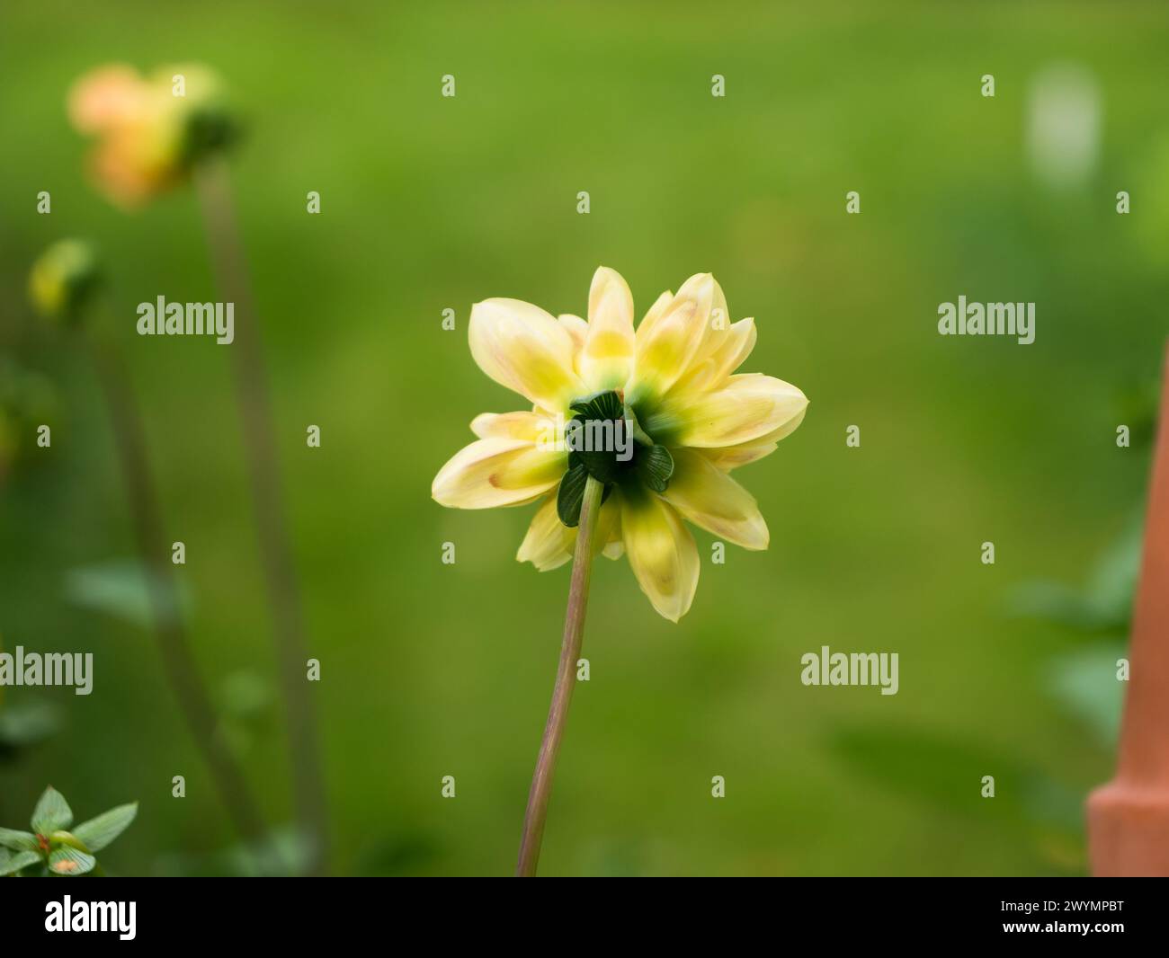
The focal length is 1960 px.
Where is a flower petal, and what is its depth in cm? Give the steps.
Position in the image: (729, 413)
Opposite edges: (643, 428), (807, 401)
Size in the image = √((807 − 643)² + (428 − 401)²) = 166 px
Real size ≈ 4.0 cm
Distance = focal length × real size ÷ size in the image = 1960 × 4.0 ÷ 166 = 47.2 cm
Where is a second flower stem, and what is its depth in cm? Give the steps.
Position in the image: (561, 682)
Opposite edges: (526, 875), (596, 483)
Size in the image = √((596 − 526)² + (875 − 483)²) = 398 px
Real size ≈ 9.2 cm
Distance = focal length × real size ÷ size in the image = 1960 × 9.2 ÷ 398 = 45.3 cm
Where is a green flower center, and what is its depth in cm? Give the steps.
Position in the image: (608, 454)
Opposite edges: (560, 520), (635, 416)
Size in the image = √((635 − 560)² + (520 − 416)²) = 128 px
Real size ≈ 3.1 cm
Distance = focal length × real size ÷ size in the image = 1960 × 3.1 ÷ 128 = 47.5 cm
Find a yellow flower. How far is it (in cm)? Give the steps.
Position in the image: (653, 413)
Opposite edges: (477, 417), (771, 448)
Size in the image = √((771 − 477)² + (448 − 417)²) = 296 px
Real size ≈ 7.2 cm
Distance = focal length × real size ÷ size in the image = 1960 × 7.2 ÷ 296 = 47.7 cm
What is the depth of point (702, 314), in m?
0.463
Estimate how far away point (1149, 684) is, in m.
0.581
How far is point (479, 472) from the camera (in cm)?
46.8
